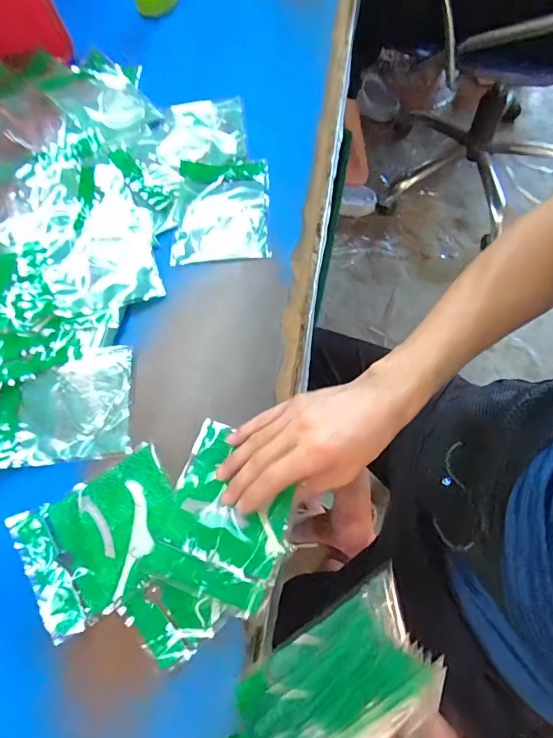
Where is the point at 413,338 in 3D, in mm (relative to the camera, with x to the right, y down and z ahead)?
(125, -27, 388)

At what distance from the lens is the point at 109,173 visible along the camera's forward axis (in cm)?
51.8

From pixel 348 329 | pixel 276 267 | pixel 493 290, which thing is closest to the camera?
pixel 493 290

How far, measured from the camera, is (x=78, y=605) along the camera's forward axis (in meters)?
0.348

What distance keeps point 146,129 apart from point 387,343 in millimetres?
830

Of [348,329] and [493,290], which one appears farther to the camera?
[348,329]

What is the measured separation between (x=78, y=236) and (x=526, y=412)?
532mm

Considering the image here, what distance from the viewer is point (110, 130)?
1.772 feet

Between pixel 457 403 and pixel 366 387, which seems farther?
pixel 457 403

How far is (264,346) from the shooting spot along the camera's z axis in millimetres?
439

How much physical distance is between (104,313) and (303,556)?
68.0 cm

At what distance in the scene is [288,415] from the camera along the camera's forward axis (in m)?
0.355

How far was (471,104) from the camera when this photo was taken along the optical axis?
4.641 ft

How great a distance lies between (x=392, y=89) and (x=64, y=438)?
1.638m

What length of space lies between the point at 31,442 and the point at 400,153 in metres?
1.515

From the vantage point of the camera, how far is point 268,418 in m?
0.372

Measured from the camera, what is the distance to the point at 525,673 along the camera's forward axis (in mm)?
407

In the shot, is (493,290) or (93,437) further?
(93,437)

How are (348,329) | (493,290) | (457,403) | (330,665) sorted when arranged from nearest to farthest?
(330,665) < (493,290) < (457,403) < (348,329)

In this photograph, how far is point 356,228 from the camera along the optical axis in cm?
138.9

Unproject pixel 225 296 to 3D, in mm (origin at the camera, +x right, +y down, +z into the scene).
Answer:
(-54, -76, 451)

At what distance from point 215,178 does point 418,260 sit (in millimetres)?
928

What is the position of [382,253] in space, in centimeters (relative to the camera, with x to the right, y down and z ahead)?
(33.0, -35.9, 133.2)
